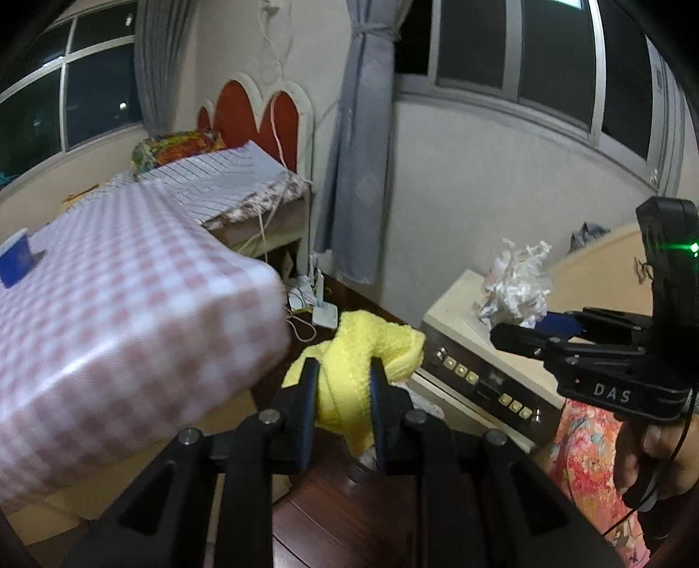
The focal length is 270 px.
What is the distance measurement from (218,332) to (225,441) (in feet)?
0.370

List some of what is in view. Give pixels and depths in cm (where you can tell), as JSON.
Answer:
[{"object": "crumpled yellow cloth", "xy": [358, 349], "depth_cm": 11.3}, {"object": "grey curtain", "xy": [358, 153], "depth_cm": 70.9}, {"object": "cream cabinet", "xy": [459, 331], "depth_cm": 57.8}, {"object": "checked table", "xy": [109, 306]}]

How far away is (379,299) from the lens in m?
1.191

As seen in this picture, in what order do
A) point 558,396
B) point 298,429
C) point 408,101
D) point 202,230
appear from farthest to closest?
point 408,101 → point 558,396 → point 202,230 → point 298,429

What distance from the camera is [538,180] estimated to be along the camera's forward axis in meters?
0.546

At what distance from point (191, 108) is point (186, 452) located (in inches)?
103.98

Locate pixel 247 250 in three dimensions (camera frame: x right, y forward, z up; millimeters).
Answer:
(-388, 1040, 191)

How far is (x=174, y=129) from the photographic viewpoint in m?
1.649

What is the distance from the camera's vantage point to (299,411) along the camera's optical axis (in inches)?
3.16

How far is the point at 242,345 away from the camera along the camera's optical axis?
0.606ft

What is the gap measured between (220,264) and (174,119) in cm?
244.3

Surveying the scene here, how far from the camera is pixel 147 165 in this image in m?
1.189

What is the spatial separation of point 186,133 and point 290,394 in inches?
78.35

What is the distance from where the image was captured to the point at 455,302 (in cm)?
66.1

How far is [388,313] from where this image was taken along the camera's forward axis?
46.56 inches

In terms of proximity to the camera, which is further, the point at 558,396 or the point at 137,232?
the point at 558,396

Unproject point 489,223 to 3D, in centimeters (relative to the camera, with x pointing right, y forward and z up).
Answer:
(45.6, 70.9, 22.5)

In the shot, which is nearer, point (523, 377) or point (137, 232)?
point (137, 232)
